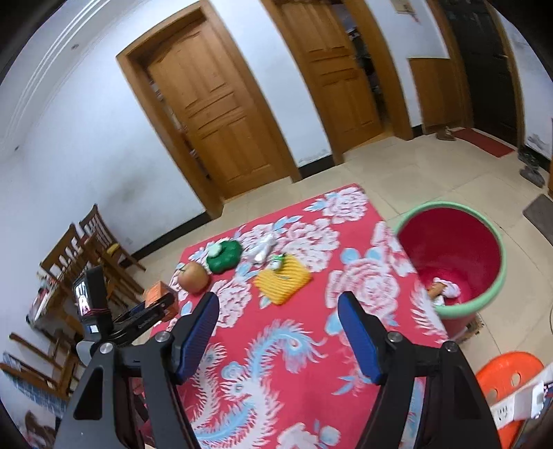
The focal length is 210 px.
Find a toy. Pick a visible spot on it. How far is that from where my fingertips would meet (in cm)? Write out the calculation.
Where the fingertips would meet: at (279, 298), depth ≈ 12.9 cm
Toy: at (223, 256), depth ≈ 47.1 cm
Ahead = object depth − fingertip depth = 47.1 − 12.9 = 34.2 cm
Right of the fingertips ≈ -12.3 cm
Down from the fingertips ≈ 0.1 cm
Total distance = √(ahead² + right² + down²) = √(34.2² + (-12.3)² + 0.1²) = 36.3 cm
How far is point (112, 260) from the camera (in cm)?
143.1
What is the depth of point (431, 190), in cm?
113.8
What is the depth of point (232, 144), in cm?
194.6
